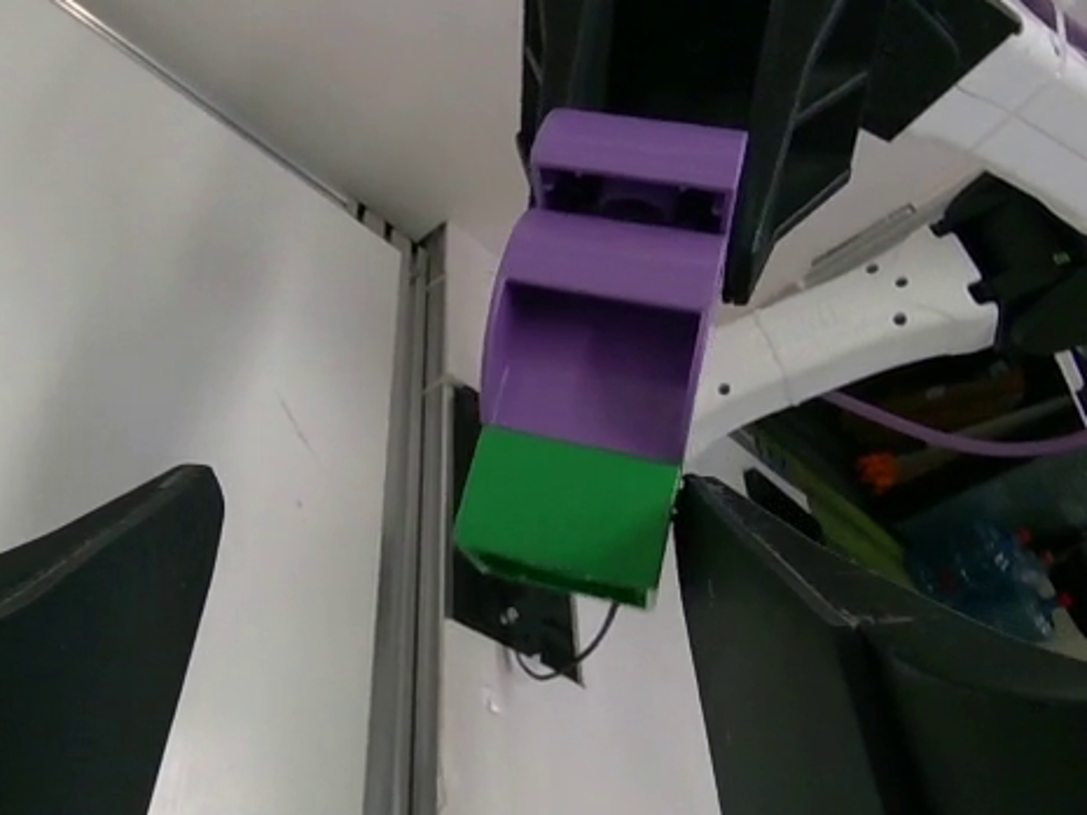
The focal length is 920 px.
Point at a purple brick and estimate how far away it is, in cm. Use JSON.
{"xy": [604, 349], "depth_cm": 14.1}
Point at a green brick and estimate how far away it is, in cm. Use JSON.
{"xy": [564, 512], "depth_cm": 13.8}
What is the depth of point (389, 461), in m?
0.599
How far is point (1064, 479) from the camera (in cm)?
380.5
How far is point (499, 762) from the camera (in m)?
0.519
